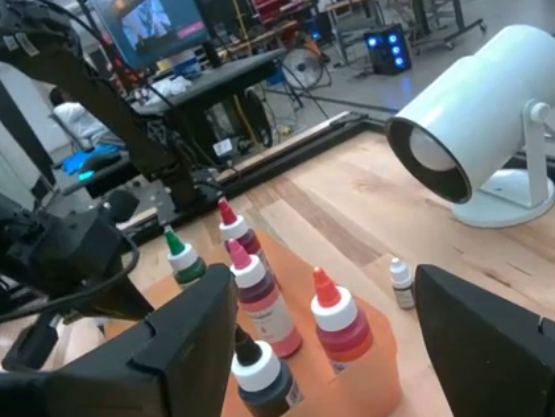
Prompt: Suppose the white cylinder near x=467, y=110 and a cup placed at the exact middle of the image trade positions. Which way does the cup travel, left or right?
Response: right

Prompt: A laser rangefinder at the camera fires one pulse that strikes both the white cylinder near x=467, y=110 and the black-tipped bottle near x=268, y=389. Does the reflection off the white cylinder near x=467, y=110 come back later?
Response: yes

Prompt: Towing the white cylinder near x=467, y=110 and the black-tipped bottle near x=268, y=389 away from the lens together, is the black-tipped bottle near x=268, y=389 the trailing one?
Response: yes

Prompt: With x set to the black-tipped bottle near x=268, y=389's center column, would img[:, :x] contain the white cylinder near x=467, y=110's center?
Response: no

